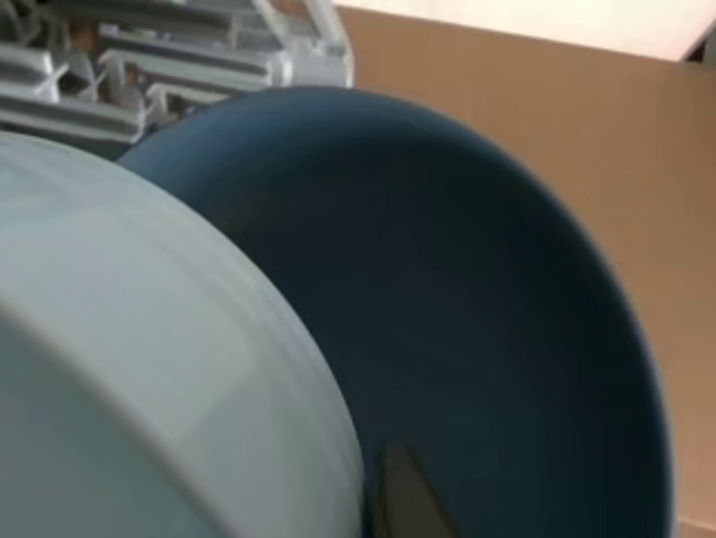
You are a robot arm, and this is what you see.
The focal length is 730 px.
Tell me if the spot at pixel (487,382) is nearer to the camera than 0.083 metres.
no
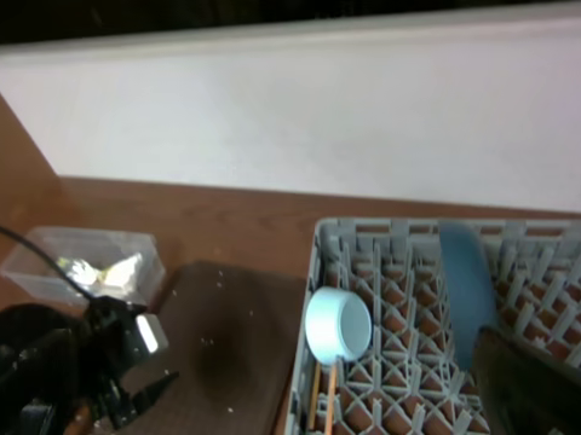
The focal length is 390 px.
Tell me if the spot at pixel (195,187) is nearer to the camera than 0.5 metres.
no
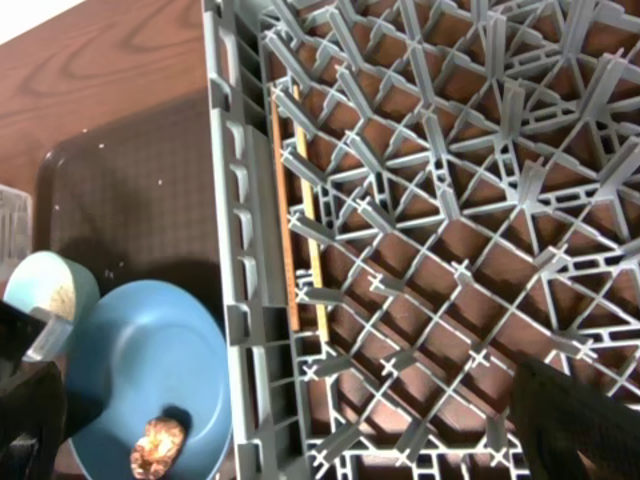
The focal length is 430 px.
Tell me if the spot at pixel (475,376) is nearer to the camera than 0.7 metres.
yes
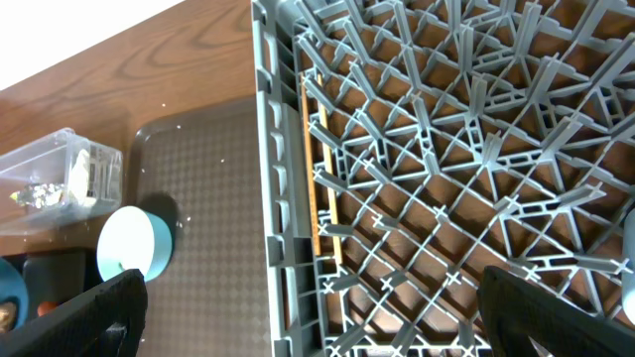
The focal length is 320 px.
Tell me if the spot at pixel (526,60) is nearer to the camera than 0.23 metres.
no
